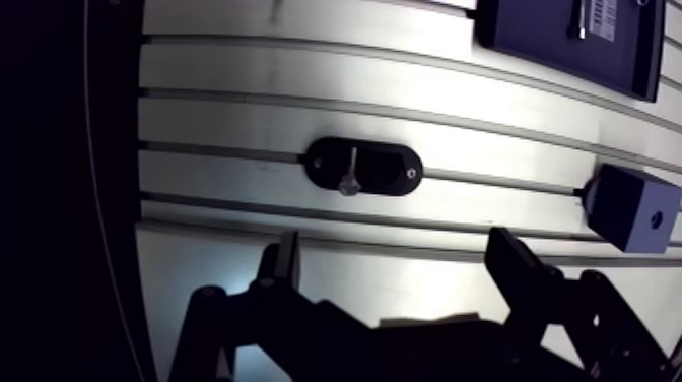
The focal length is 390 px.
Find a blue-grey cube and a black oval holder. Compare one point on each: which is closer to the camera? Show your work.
Blue-grey cube: at (631, 208), depth: about 29.1 cm
Black oval holder: at (363, 166), depth: about 33.2 cm
Compare the depths: 29.1 < 33.2
Answer: blue-grey cube
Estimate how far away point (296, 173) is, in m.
0.345
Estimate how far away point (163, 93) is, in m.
0.327
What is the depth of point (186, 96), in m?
0.327
